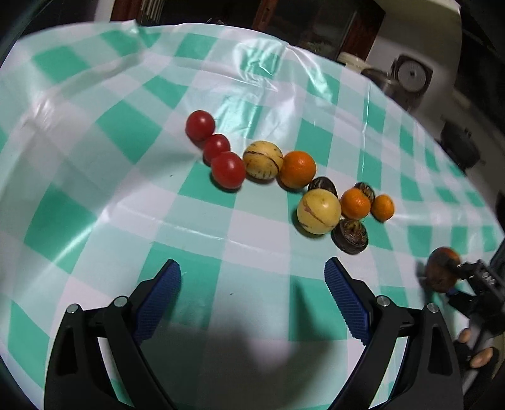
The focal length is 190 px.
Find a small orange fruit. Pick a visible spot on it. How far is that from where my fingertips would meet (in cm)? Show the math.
Where the fingertips would meet: at (252, 260), depth ~ 13.1 cm
Small orange fruit: at (297, 172), depth ~ 20.9 cm
Forward = object depth - fingertip depth = 20.9 - 13.1 = 7.8 cm
Right of the fingertips ~ 4.9 cm
Down from the fingertips ~ -7.6 cm
Total distance = sqrt(forward**2 + right**2 + down**2) = sqrt(7.8**2 + 4.9**2 + (-7.6)**2) = 11.9 cm
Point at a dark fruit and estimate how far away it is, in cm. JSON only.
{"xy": [323, 183], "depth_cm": 21.4}
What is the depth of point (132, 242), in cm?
13.0
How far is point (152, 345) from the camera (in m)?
0.087
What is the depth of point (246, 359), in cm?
9.9
